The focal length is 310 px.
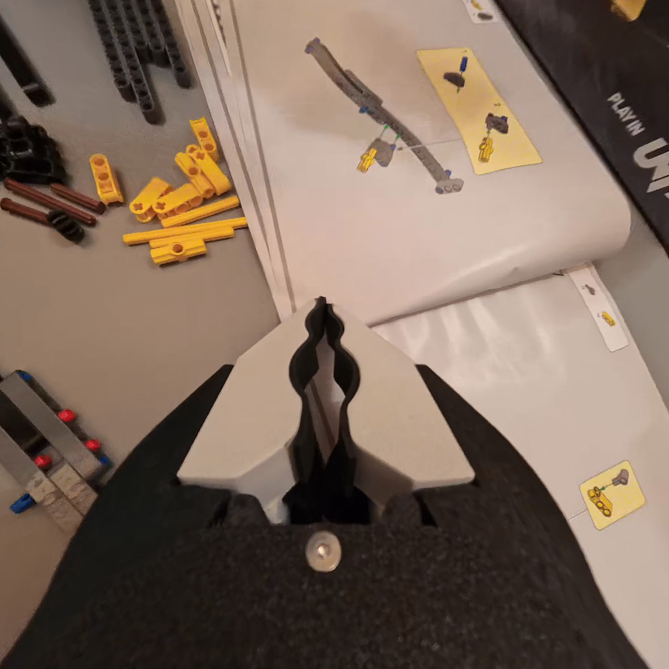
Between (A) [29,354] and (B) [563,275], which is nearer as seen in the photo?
(A) [29,354]

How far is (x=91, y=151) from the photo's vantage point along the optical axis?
0.154 meters

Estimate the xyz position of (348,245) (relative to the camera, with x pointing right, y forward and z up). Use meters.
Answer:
(0.007, 0.156, 0.045)

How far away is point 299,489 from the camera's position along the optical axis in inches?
5.36

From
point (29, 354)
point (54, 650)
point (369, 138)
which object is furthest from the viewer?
point (369, 138)

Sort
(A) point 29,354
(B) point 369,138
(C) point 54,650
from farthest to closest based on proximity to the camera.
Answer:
(B) point 369,138 > (A) point 29,354 > (C) point 54,650

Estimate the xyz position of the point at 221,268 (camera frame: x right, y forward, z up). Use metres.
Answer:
(-0.057, 0.154, 0.033)

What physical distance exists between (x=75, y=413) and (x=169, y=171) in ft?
0.410

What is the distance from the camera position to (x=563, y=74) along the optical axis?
21.5 centimetres

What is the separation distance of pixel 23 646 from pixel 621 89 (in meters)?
0.331

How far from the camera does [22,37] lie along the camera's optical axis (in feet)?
0.525

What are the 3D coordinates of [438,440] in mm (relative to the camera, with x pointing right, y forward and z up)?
(24, 72, -25)

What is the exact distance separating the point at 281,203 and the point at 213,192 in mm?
35

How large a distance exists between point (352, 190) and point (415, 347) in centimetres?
8.8

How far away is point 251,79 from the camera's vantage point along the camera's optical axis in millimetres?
178

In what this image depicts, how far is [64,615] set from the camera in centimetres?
4.5

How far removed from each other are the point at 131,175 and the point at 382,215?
13.0 centimetres

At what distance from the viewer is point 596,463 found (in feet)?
0.536

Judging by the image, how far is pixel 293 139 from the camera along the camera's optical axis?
17.2 cm

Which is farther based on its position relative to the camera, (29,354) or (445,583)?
(29,354)

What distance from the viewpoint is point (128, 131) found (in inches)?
6.30

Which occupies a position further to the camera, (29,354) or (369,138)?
(369,138)
